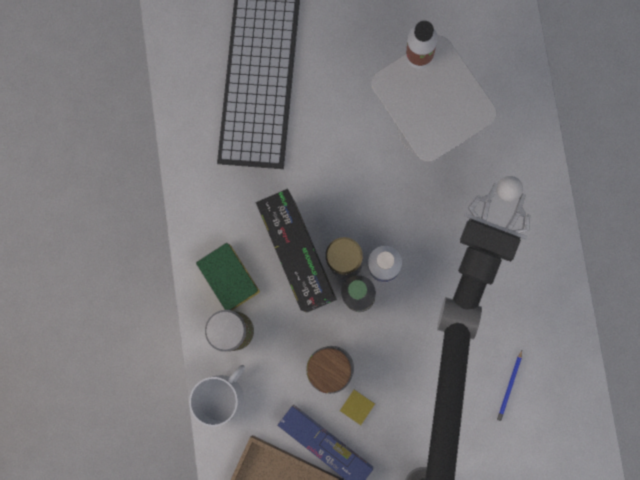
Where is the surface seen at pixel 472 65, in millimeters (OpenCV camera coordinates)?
(296, -339, 1605)

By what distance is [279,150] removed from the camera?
5.221 feet

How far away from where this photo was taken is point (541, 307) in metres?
1.544

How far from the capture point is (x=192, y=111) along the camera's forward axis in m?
1.629

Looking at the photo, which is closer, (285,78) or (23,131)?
(285,78)

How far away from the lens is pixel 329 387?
143.8 centimetres

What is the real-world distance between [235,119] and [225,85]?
72mm

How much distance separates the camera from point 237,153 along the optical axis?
159.6 centimetres

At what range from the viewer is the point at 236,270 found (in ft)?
5.085

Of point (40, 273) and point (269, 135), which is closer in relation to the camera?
point (269, 135)

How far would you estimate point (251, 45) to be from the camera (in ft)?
5.319

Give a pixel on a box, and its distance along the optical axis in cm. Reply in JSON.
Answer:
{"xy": [324, 445], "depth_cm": 150.1}

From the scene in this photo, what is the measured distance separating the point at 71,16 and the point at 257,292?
148.0 cm

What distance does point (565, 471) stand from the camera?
1507 mm

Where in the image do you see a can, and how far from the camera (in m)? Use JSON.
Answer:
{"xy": [344, 257], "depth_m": 1.454}

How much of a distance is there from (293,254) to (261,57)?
0.429 meters

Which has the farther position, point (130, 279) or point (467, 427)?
point (130, 279)

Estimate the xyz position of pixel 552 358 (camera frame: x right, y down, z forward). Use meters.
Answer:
(0.431, 0.219, 1.532)

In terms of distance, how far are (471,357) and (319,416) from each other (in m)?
0.304
